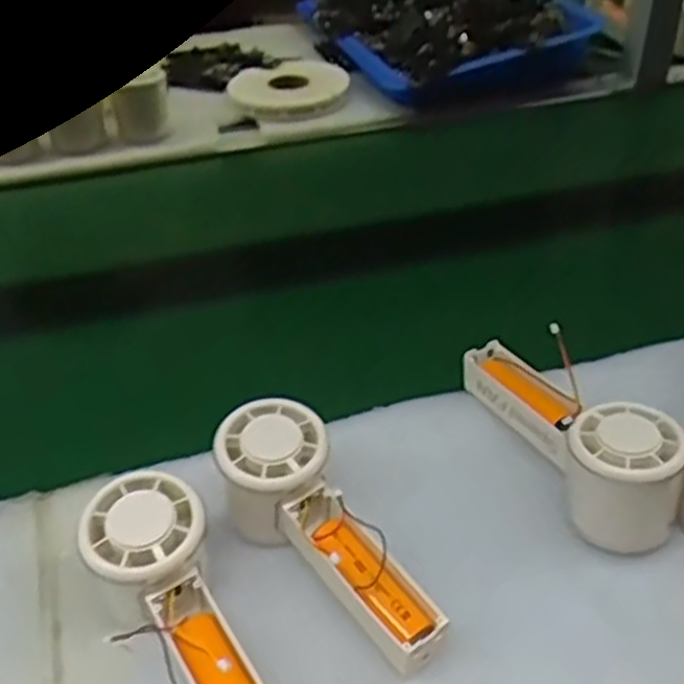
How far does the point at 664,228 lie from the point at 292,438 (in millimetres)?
746

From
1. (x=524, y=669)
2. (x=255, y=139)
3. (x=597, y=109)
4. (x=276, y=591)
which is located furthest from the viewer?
(x=597, y=109)

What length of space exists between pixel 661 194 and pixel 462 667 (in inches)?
30.01

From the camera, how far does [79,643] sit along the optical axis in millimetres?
399

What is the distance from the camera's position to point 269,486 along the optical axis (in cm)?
40.2

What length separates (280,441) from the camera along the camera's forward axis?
16.34 inches

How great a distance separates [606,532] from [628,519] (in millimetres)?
14

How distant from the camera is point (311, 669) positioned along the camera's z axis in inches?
15.11

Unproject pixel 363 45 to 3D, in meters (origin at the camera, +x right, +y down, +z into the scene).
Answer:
(0.024, -0.329, 0.886)

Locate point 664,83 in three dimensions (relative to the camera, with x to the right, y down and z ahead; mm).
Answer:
(353, -284, 865)

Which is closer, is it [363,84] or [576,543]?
[576,543]

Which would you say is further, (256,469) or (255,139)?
(255,139)

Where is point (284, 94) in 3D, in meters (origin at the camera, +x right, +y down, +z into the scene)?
(-0.062, -0.268, 0.865)

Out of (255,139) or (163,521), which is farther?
(255,139)

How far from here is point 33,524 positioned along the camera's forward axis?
453 mm

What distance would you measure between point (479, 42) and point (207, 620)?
0.675 m

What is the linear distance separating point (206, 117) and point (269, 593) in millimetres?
563

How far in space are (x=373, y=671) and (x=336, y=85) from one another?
2.112 ft

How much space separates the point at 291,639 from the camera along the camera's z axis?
39.7 cm

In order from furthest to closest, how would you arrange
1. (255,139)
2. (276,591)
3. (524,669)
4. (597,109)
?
(597,109)
(255,139)
(276,591)
(524,669)

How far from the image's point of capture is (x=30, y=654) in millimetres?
399

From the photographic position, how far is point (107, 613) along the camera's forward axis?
40.9cm

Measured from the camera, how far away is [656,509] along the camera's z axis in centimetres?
40.7
